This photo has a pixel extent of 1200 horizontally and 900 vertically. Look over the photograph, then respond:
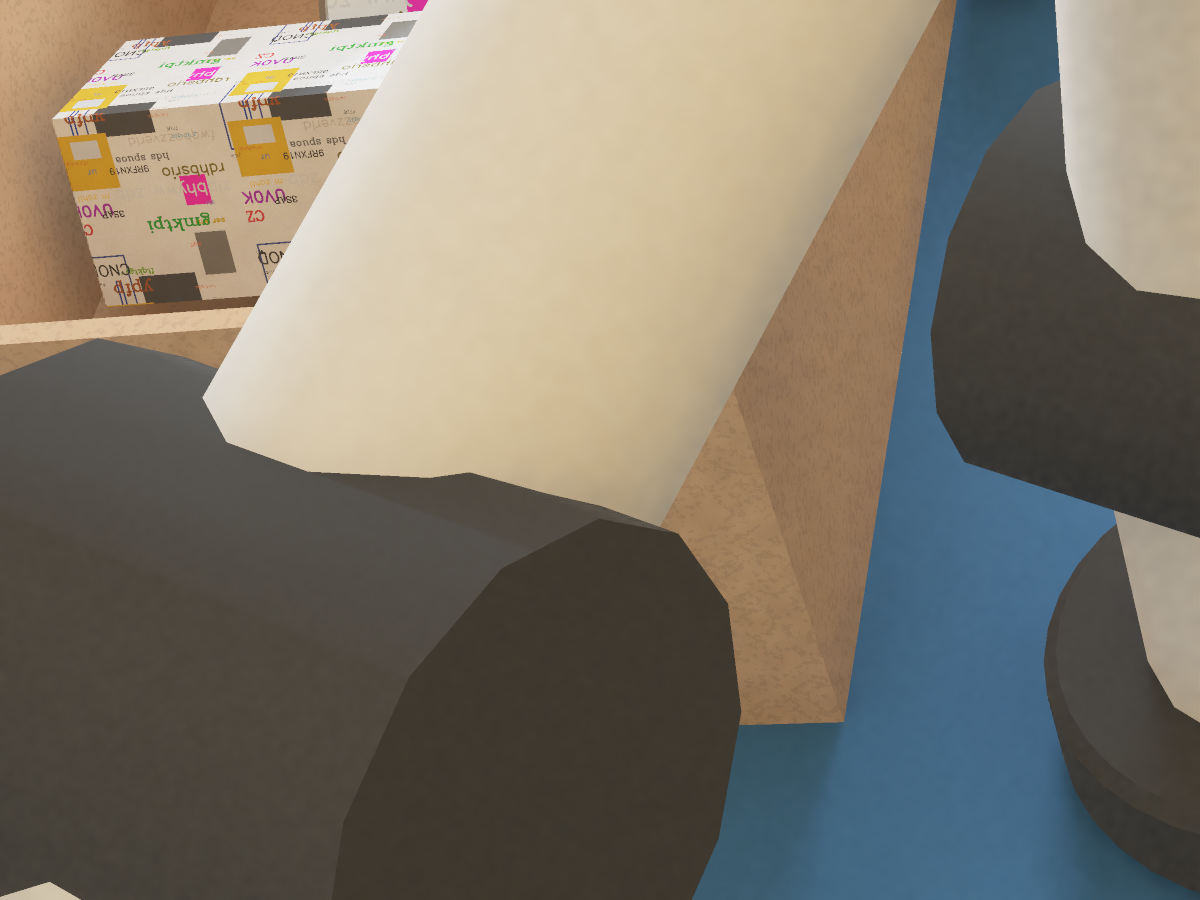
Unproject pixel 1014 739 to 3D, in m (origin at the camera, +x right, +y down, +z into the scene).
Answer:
(0.115, 0.080, 0.909)

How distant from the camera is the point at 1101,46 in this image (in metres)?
0.719

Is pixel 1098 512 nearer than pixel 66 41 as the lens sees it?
Yes

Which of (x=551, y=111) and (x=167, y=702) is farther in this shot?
(x=551, y=111)

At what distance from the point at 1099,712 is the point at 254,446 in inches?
15.32

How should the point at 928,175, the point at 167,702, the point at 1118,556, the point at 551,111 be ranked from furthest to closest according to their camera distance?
the point at 928,175
the point at 1118,556
the point at 551,111
the point at 167,702

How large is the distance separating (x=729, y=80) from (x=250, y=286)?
22.43 inches

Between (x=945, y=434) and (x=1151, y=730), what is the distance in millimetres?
168

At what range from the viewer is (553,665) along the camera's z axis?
50.9 centimetres

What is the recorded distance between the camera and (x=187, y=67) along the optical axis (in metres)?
1.099

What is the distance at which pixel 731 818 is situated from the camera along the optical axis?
3.005ft

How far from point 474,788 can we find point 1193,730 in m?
0.390

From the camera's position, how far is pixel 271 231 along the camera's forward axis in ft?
3.543

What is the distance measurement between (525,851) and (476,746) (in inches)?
1.06

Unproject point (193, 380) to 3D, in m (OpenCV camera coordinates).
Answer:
(-0.069, -0.012, 0.555)

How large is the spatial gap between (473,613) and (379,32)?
62.7 centimetres

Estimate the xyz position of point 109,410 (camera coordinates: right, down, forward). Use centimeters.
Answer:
(-8.1, -0.7, 54.3)

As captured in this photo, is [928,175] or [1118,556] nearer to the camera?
[1118,556]

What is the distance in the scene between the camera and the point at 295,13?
123.8 centimetres

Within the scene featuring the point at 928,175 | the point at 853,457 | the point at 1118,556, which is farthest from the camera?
the point at 928,175

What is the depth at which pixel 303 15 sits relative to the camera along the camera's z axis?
4.053ft

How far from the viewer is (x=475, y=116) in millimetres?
537

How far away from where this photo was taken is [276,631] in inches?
19.49
